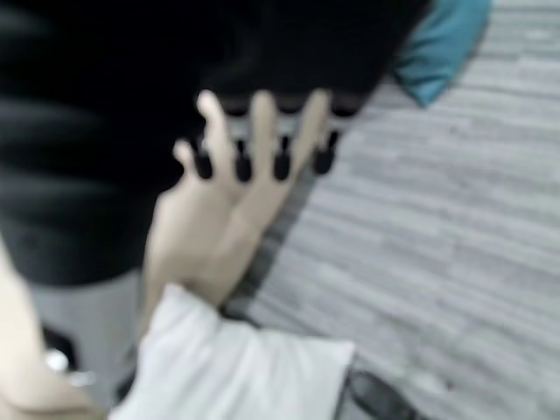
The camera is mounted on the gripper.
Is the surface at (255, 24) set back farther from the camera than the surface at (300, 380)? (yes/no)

No

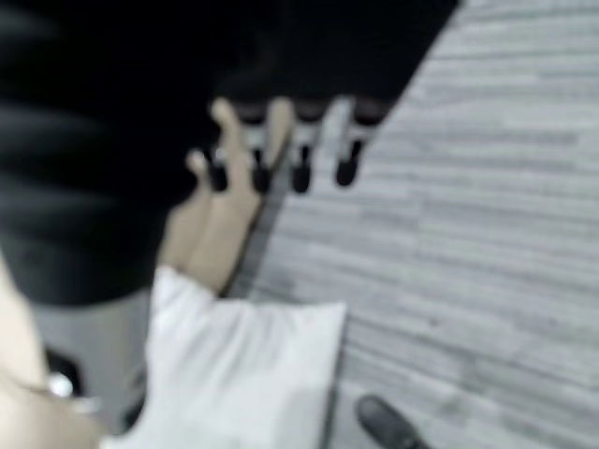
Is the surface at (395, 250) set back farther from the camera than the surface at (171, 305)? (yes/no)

Yes

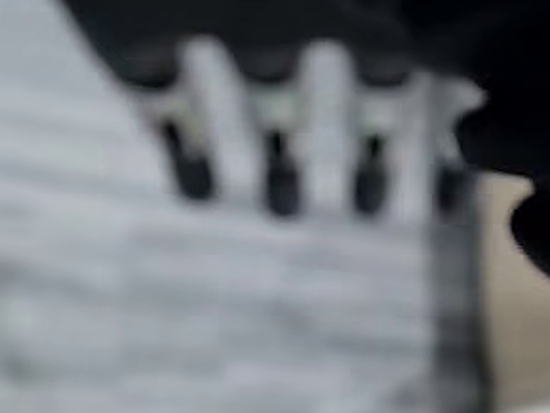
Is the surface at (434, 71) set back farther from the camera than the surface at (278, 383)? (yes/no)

No

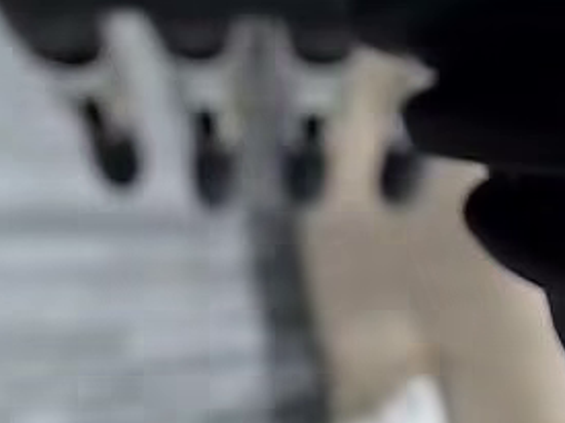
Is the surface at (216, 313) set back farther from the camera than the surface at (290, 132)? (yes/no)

Yes

